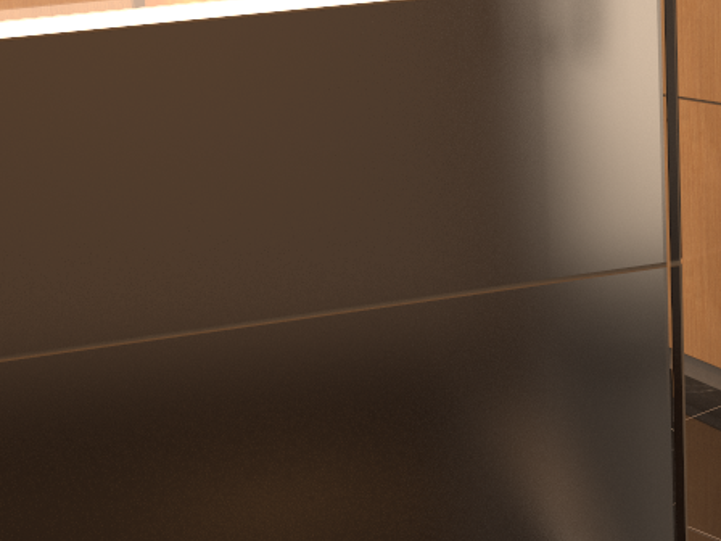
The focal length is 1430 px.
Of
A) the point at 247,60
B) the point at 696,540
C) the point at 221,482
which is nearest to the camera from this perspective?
the point at 247,60

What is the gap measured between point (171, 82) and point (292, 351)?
0.51 metres

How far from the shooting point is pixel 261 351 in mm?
2441

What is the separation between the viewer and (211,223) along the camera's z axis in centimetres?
237

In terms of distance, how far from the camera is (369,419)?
2521mm

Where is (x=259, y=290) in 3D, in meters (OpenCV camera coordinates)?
(-0.17, 0.03, 2.42)

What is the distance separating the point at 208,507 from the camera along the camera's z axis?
8.15 ft

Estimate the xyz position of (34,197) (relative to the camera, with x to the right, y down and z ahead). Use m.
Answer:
(-0.53, -0.12, 2.28)

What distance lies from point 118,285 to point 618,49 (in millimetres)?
950

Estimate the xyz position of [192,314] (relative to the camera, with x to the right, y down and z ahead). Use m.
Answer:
(-0.28, 0.07, 2.39)

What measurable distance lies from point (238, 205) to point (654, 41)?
78 centimetres

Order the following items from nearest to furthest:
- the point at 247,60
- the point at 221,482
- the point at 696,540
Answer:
1. the point at 247,60
2. the point at 221,482
3. the point at 696,540

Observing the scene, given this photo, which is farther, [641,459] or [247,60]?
[641,459]

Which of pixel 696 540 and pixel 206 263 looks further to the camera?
pixel 696 540

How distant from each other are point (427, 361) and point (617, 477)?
447mm

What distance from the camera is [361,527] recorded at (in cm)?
257

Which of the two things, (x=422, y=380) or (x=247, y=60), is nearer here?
(x=247, y=60)

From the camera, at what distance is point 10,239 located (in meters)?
2.29

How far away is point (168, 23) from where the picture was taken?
2.27 m

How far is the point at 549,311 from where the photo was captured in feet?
8.40

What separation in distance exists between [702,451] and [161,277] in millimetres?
1020

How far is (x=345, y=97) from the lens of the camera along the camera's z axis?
2.37m

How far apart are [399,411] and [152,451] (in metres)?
0.44
